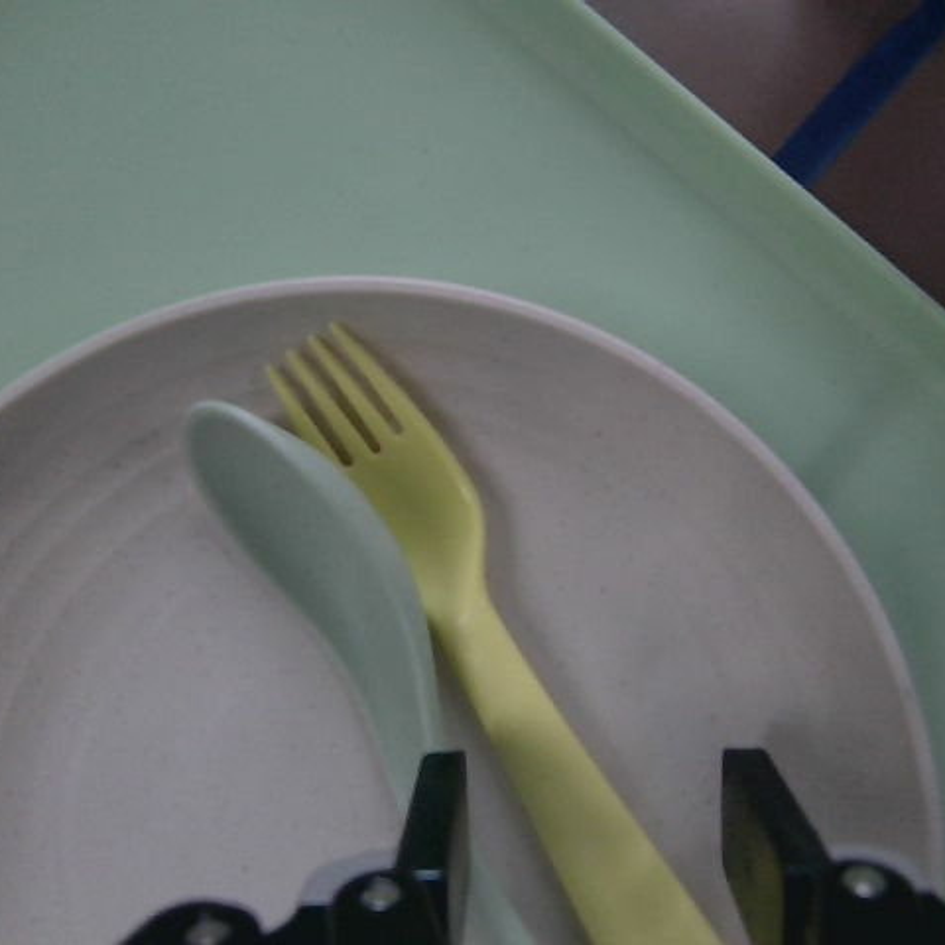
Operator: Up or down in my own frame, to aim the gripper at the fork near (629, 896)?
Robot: down
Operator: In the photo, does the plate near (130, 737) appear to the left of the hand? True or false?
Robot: True
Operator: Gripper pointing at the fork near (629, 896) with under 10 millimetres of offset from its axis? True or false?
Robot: False
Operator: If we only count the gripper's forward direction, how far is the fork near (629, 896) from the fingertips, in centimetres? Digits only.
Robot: 0.6
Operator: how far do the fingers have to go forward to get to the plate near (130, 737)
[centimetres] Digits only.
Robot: 2.1
